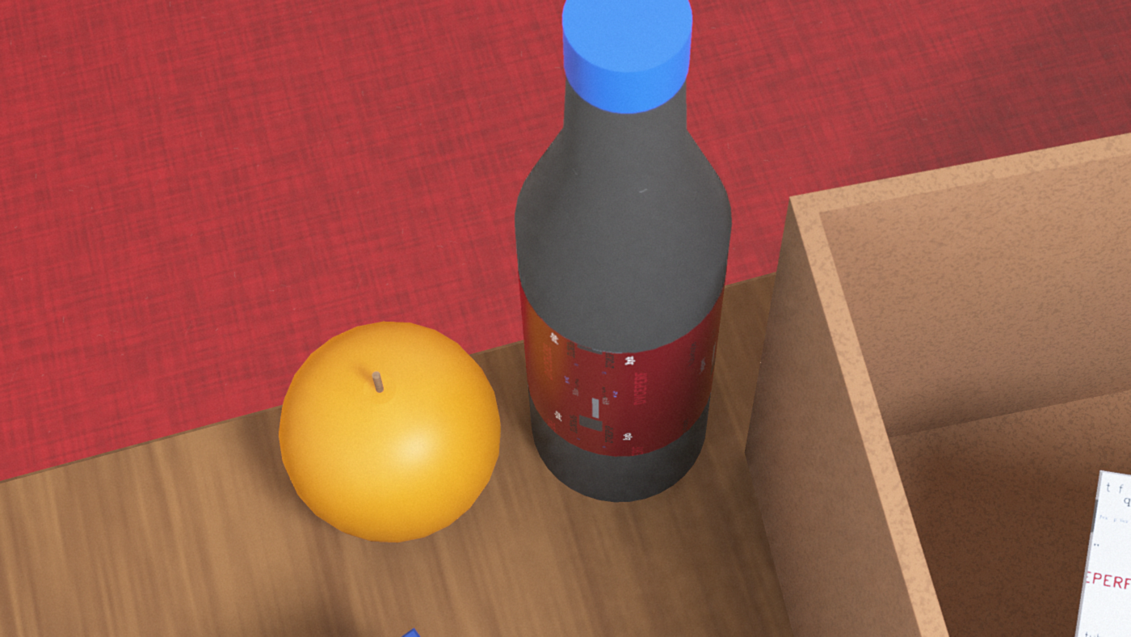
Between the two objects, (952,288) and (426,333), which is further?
(426,333)

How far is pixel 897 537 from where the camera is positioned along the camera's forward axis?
0.438m

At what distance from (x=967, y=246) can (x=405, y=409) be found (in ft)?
0.577

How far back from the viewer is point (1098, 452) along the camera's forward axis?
62.7 centimetres

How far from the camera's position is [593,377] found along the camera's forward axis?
1.769 ft

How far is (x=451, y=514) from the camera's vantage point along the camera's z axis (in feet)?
1.929

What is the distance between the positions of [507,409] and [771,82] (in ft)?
3.713

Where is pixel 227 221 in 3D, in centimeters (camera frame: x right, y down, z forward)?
(-30.2, -8.6, 166.8)

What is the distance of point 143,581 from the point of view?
615 millimetres

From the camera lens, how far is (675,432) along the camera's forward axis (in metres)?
0.585

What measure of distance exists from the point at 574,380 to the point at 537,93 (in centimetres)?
119.9

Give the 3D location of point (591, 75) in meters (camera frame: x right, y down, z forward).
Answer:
(0.006, -0.056, 0.431)

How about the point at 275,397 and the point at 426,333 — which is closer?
the point at 426,333

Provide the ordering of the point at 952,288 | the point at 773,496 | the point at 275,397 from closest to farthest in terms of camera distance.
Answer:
the point at 952,288 < the point at 773,496 < the point at 275,397

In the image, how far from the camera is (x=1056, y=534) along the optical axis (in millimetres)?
614

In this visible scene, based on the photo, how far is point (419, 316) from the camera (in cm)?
162.2

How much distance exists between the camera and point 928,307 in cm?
54.3

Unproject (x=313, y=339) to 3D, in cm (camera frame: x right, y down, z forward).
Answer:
(-21.8, 1.8, 161.4)

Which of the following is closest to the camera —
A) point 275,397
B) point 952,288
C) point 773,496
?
point 952,288

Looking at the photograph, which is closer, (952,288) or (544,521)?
(952,288)

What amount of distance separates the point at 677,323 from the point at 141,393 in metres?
1.150

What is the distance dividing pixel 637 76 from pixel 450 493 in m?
0.195

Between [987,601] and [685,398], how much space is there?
126 mm
